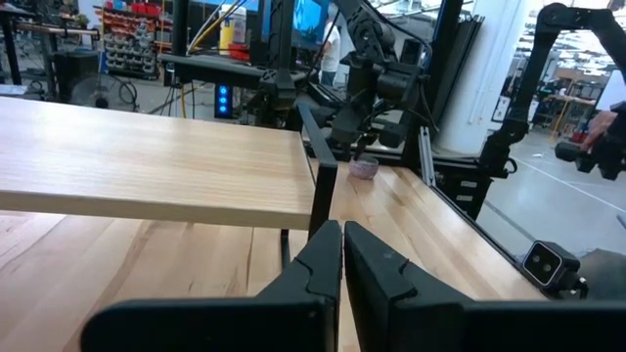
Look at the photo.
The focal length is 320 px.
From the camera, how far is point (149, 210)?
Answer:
approx. 17.7 cm
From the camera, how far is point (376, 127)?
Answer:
approx. 61.0 cm
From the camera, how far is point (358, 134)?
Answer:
approx. 57.8 cm
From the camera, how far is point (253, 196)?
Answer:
approx. 20.1 cm
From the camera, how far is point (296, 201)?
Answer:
approx. 20.2 cm
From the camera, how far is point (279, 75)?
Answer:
approx. 66.3 cm
